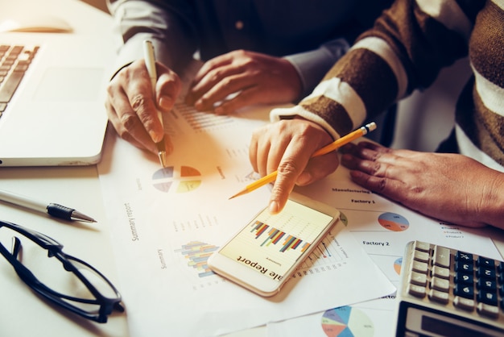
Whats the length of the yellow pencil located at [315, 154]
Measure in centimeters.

The true length of the yellow pencil located at [315, 154], not its pixel size, is 16.6cm.

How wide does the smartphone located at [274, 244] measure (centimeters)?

The real width of the smartphone located at [274, 244] is roughly 6.0cm.

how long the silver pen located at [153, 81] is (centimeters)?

The maximum extent of the silver pen located at [153, 81] is roughly 14.8cm.

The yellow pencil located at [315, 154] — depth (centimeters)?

In this image, the depth of the yellow pencil located at [315, 154] is roughly 67.7cm.

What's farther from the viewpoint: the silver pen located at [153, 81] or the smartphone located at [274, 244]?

Of the silver pen located at [153, 81] and the smartphone located at [274, 244], the more distant from the viewpoint is the silver pen.

